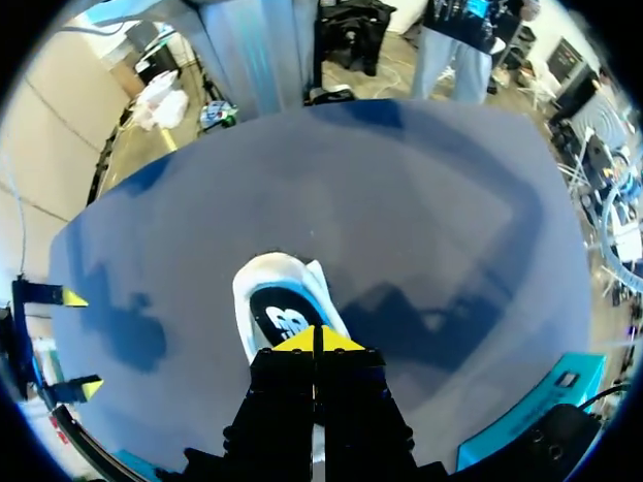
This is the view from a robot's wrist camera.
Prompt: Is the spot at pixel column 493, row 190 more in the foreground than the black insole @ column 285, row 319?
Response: no

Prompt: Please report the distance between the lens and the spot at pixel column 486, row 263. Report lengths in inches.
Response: Around 10.3 inches.

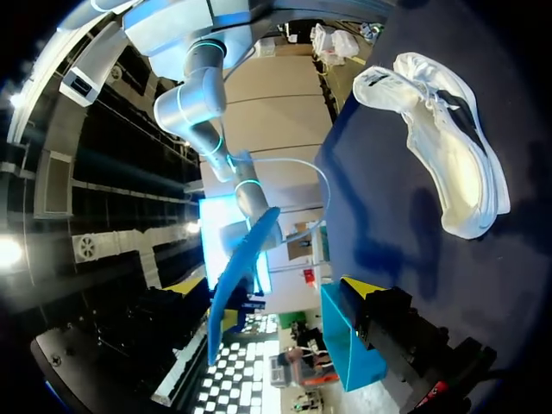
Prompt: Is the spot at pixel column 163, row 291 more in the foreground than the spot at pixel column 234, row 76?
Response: yes

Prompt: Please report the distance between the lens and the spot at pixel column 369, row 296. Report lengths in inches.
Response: Around 2.7 inches.

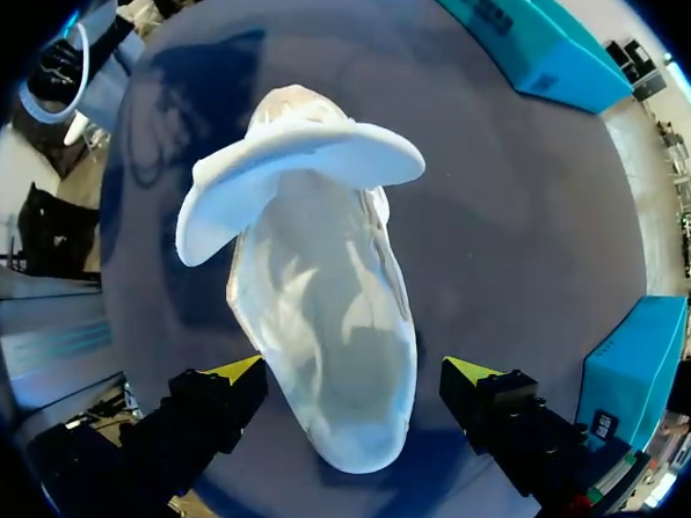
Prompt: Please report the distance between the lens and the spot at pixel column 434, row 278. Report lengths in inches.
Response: Around 8.4 inches.

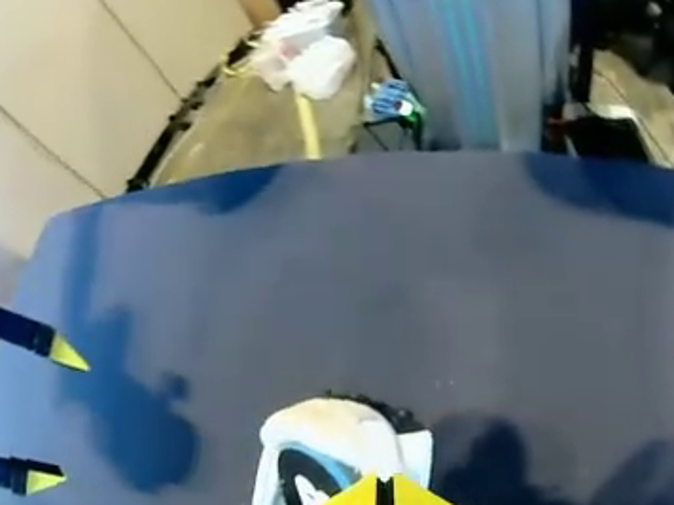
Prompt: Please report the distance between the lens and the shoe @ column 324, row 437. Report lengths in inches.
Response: Around 6.8 inches.

